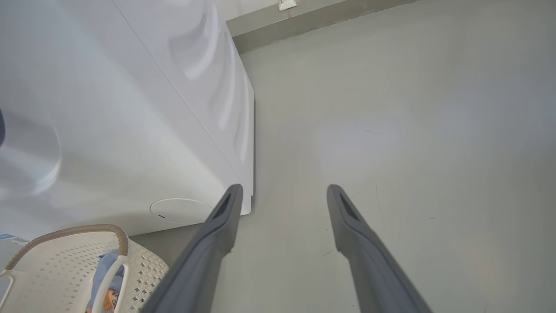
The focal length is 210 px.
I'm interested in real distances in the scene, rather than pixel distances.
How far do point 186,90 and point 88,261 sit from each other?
0.434 metres

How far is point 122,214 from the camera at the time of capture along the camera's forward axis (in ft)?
1.196

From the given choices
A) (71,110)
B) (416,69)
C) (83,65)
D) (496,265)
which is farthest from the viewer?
(416,69)

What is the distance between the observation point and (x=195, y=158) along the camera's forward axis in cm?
26.5

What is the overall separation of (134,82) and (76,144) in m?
0.118

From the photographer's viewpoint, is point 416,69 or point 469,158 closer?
point 469,158

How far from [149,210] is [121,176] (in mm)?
105

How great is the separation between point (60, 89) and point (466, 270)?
505mm

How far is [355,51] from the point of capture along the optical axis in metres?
0.647

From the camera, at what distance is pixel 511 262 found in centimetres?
26.1

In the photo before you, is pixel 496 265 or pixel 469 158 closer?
pixel 496 265

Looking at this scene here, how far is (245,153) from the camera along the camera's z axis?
44.2cm

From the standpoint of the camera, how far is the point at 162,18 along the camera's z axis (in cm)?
24.6

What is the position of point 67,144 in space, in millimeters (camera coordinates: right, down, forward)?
(-236, -12, 226)

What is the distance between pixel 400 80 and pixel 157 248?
26.54 inches

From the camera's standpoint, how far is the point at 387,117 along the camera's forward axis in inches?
18.36

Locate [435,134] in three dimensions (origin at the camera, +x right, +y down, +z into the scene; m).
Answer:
(0.304, -0.038, 0.406)

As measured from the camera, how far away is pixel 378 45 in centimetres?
63.4

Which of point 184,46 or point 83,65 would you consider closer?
point 83,65

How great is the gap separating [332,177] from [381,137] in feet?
0.451

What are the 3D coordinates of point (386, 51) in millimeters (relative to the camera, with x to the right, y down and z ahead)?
(310, -297, 605)

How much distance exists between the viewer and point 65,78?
172mm

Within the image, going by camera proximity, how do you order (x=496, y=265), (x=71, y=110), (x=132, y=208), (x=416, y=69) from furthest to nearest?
1. (x=416, y=69)
2. (x=132, y=208)
3. (x=496, y=265)
4. (x=71, y=110)
